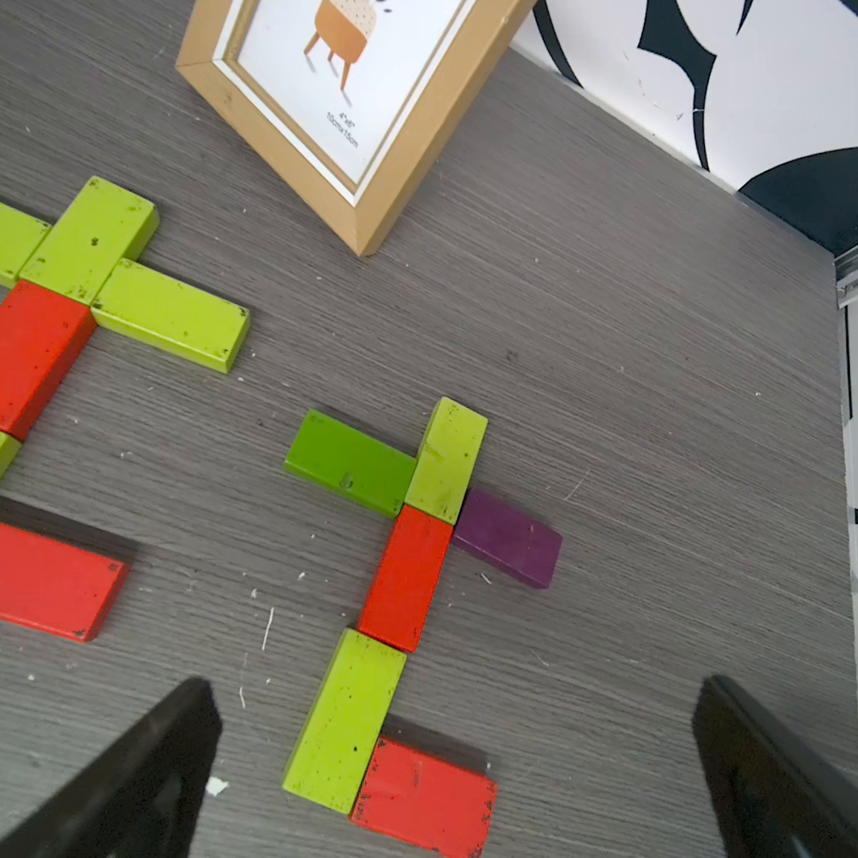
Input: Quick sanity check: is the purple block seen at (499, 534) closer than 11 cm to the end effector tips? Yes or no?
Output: No
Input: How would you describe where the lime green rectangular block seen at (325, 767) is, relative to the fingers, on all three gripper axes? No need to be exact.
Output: The lime green rectangular block seen at (325, 767) is 6 cm left, 12 cm down and 6 cm forward.
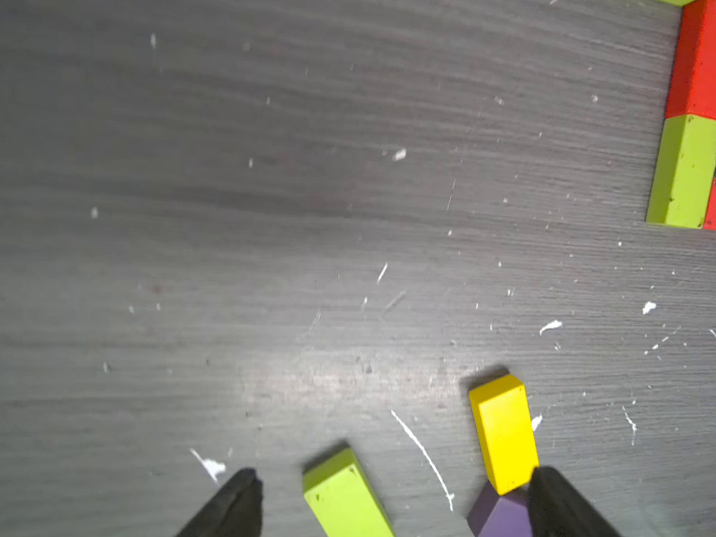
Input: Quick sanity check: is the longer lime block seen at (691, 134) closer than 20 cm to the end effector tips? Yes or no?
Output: No
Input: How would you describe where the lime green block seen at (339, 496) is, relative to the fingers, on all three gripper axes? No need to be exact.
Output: The lime green block seen at (339, 496) is 3 cm left, 9 cm down and 6 cm forward.
